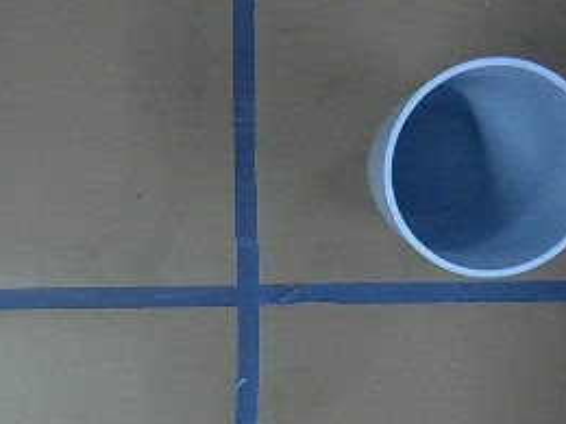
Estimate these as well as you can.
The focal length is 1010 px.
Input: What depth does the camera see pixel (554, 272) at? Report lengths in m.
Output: 0.478
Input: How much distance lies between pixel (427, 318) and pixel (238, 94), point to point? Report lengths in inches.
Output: 5.3
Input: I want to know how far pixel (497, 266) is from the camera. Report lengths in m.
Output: 0.377
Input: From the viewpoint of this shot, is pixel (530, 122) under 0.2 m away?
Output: no
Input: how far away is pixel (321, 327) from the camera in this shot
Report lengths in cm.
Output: 47.1
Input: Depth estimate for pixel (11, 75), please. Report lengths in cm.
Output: 45.3
